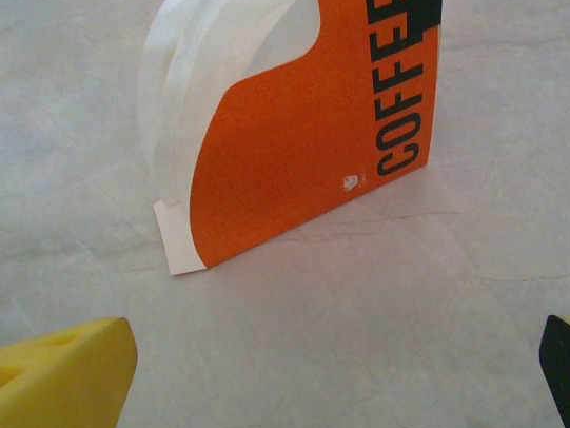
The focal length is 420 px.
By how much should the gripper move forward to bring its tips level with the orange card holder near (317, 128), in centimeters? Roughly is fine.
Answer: 8 centimeters
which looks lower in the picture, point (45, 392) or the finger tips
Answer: point (45, 392)
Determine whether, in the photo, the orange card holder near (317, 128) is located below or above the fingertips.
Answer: above
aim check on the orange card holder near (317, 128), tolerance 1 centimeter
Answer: no
